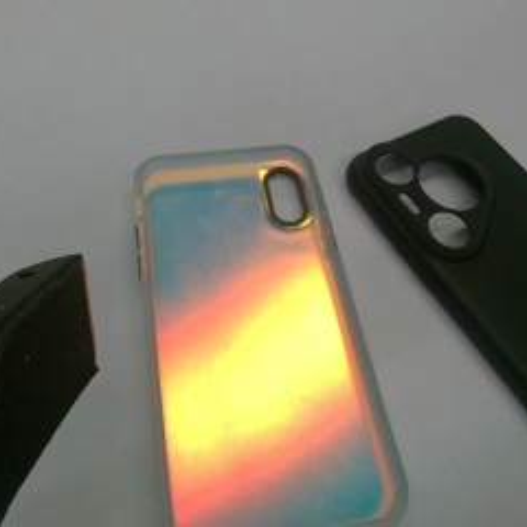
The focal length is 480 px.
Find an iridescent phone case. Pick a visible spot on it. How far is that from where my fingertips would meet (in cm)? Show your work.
Where the fingertips would meet: pixel (319, 272), depth ≈ 11.2 cm
Iridescent phone case: pixel (282, 457), depth ≈ 15.3 cm
Ahead = object depth − fingertip depth = 15.3 − 11.2 = 4.1 cm
Right of the fingertips ≈ -0.8 cm
Down from the fingertips ≈ 6.1 cm
Distance = √(ahead² + right² + down²) = √(4.1² + (-0.8)² + 6.1²) = 7.4 cm
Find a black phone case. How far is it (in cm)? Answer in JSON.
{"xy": [501, 279], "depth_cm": 18.5}
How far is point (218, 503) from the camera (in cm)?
14.5
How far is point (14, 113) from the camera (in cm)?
20.9
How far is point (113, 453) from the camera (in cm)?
14.8
